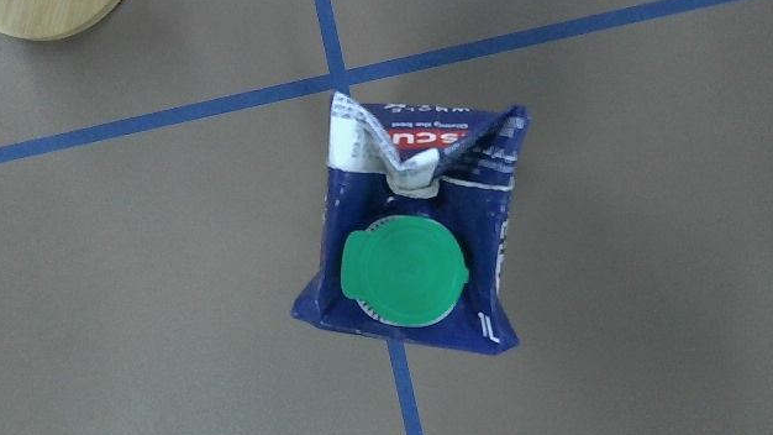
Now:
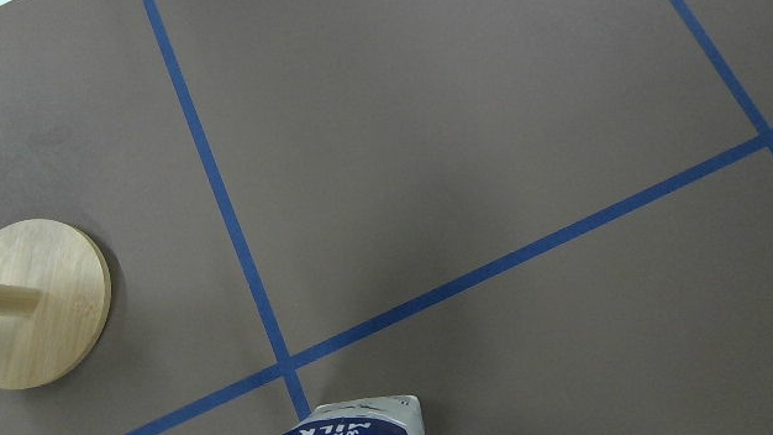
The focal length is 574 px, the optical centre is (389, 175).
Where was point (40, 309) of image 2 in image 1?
out of view
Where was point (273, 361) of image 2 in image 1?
[325, 71]
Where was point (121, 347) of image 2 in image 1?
[147, 18]
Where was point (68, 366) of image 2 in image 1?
[82, 22]
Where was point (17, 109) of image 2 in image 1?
out of view
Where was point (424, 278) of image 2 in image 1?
[522, 14]
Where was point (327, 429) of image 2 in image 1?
[424, 105]
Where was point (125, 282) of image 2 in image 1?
out of view
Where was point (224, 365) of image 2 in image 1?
[266, 62]
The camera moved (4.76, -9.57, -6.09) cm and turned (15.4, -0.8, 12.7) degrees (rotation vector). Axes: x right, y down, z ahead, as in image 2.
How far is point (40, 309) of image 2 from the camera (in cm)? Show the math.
Same point in image 1: out of view, so can't triangulate
Estimated depth ≈ 43.5 cm
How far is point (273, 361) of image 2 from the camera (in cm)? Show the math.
Same point in image 1: (325, 71)
Lens distortion: small
With the camera's turn undone = (325, 71) rotated by (-15.4, 0.8, -12.7) degrees = (330, 241)
Parallax in y = 241 - 361 = -120 px
Pixels from centre = 241 - 175 = 66 px
Depth = (focal length × move down - pixels from centre × move ahead) / parallax = (574 × (-9.57) - 66 × (-6.09)) / (-120) = (-5493.18 - (-401.94)) / (-120) = -5091.24 / (-120) = 42.4 cm
